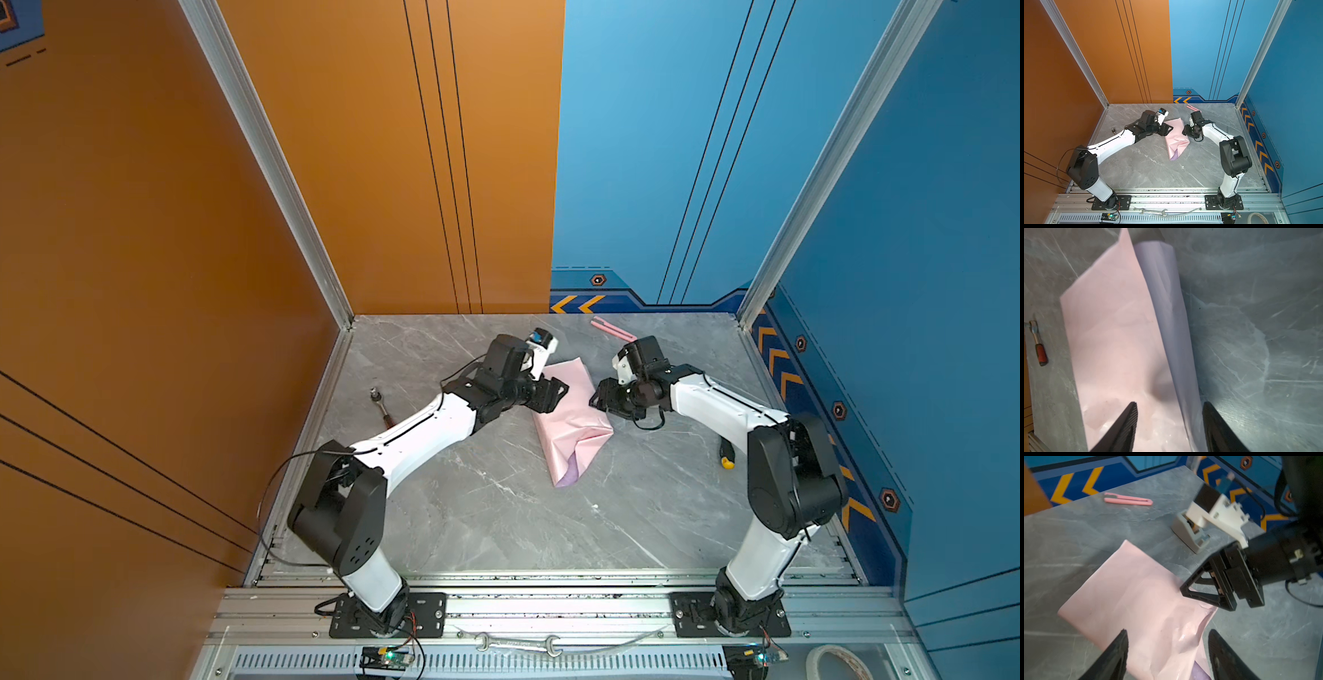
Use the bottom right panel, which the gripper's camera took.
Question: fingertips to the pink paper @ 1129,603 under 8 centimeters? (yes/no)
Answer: no

